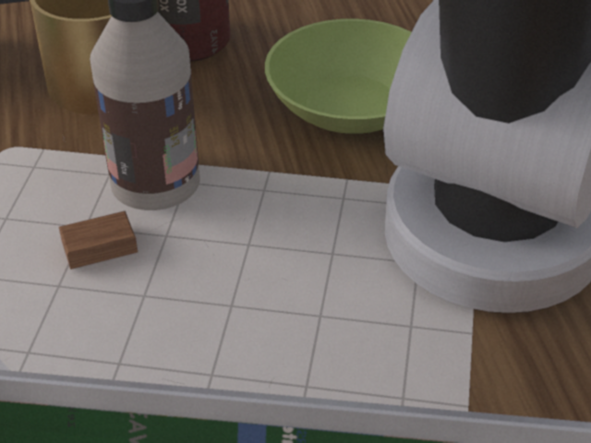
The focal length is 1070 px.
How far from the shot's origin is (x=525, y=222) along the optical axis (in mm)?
639

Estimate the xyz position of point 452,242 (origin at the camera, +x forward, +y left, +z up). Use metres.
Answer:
(0.648, -0.095, -0.013)

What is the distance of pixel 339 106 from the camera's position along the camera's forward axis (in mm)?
805

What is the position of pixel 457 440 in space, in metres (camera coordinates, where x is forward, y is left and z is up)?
(0.375, -0.057, -0.077)

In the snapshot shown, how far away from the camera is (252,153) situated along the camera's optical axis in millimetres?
770

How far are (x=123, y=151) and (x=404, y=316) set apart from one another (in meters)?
0.211

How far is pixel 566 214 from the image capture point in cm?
59.5

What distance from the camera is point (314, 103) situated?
31.79 inches

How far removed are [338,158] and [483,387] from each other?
22.3cm

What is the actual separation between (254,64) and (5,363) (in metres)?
0.339

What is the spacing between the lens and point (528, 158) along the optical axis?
58.1 centimetres

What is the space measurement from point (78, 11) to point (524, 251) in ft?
1.336

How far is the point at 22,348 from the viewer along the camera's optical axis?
0.634 meters

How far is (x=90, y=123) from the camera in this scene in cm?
79.8

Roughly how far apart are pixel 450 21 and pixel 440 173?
0.354 feet

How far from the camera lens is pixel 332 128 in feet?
2.490

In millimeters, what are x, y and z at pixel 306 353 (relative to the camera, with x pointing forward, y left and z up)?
(629, -6, -78)
